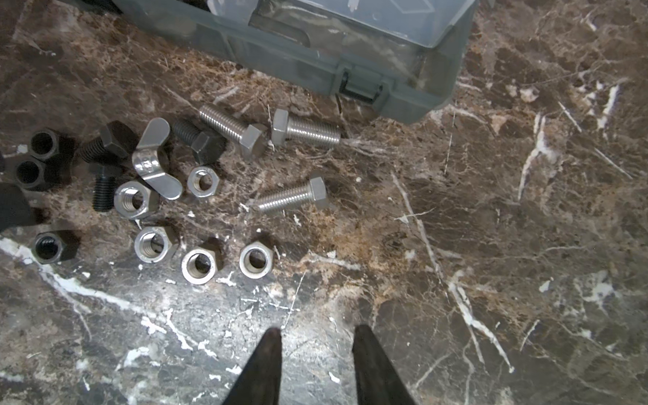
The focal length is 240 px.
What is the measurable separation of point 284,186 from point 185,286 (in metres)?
0.102

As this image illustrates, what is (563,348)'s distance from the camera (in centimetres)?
20.3

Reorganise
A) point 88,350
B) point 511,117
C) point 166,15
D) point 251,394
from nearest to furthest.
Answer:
point 251,394, point 166,15, point 88,350, point 511,117

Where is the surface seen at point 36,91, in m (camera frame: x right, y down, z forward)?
(-0.217, -0.078, 0.177)

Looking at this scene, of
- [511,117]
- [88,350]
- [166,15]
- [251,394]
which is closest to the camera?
[251,394]

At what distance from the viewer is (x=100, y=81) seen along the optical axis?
0.181 metres

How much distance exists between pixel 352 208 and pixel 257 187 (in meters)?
0.076

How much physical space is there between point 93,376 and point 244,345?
0.358 ft

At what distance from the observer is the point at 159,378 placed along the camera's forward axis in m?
0.177

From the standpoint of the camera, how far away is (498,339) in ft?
0.653

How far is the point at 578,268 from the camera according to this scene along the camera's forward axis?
20.7 cm

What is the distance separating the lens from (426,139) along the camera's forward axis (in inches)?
7.90

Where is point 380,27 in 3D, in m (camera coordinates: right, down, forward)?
(0.044, -0.129, 0.194)

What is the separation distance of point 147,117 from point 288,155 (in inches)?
4.36

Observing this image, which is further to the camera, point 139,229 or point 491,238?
point 491,238

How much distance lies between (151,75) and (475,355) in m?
0.325

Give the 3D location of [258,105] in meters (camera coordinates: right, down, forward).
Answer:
(-0.052, -0.071, 0.191)

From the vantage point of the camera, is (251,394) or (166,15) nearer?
(251,394)

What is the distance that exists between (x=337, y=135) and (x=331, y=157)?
0.061 ft

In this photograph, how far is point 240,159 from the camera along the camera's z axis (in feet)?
0.616

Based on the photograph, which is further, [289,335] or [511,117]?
[511,117]

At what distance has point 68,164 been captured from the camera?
0.582 feet

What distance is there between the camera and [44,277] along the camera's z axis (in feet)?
0.567
